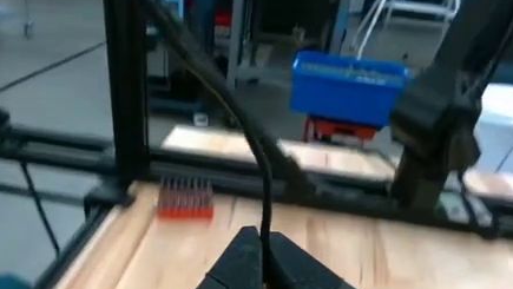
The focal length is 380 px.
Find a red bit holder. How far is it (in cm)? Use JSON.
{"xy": [184, 201], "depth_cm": 45.0}
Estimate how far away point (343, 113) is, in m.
1.814
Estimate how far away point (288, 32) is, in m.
3.038
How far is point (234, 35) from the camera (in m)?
2.190
